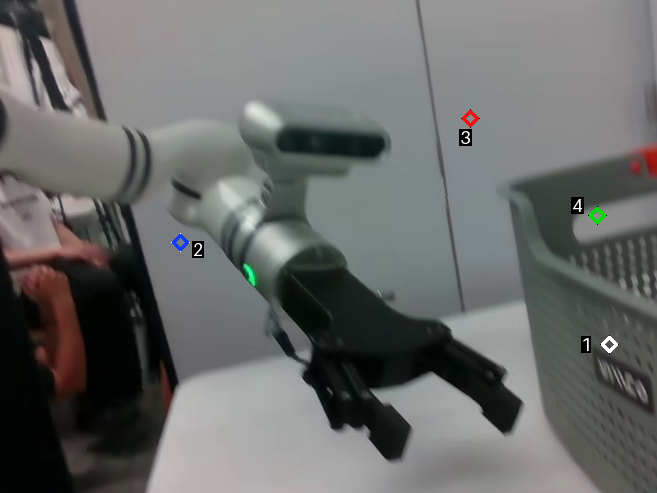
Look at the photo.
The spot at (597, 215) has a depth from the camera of eighty-four centimetres.
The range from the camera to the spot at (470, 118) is eighty-three centimetres.
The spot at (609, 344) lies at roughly thirty-five centimetres from the camera.
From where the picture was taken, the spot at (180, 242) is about ninety centimetres away.
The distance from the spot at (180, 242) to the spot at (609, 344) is sixty-five centimetres.
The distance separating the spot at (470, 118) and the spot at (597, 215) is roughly twenty centimetres.
